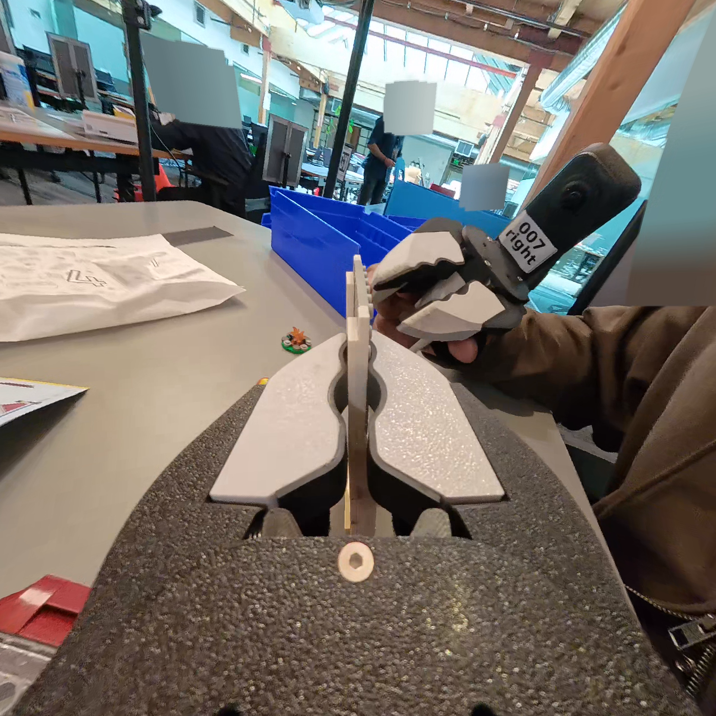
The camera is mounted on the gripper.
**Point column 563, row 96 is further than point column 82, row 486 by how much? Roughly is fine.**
around 4.4 m

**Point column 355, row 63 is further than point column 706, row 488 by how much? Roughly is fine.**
around 1.0 m

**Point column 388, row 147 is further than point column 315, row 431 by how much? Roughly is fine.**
around 3.7 m

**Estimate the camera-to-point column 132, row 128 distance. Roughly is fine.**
around 1.6 m

